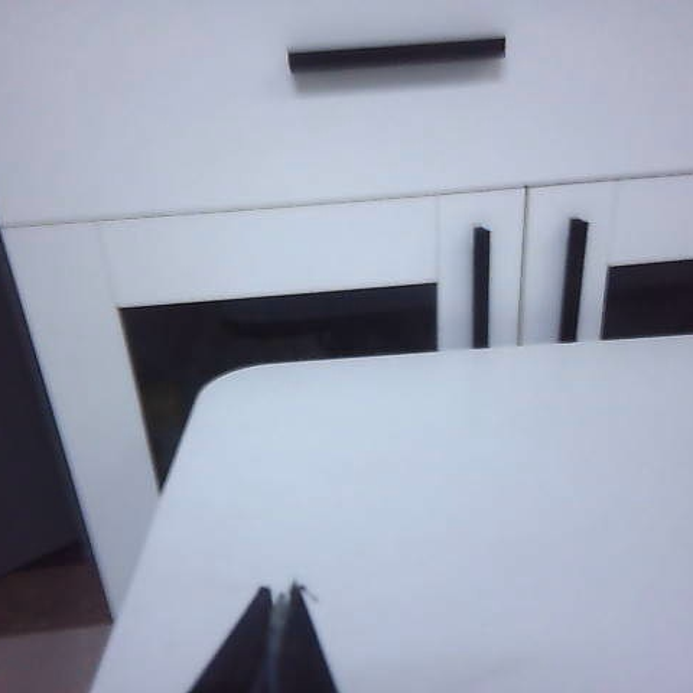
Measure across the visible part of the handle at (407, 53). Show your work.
Real size ≈ 14.7 cm
Opposite edges: (289, 62), (504, 47)
Size in pixels = √((504 - 289)² + (62 - 47)²) = 216 px
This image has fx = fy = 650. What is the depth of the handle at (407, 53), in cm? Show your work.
Distance = focal length × real size / size in pixels = 650 × 14.7 / 216 = 44.2 cm
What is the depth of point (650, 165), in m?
0.506
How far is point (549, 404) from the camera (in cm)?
43.2
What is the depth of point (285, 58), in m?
0.457
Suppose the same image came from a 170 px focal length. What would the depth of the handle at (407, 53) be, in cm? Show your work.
Distance = focal length × real size / size in pixels = 170 × 14.7 / 216 = 11.6 cm
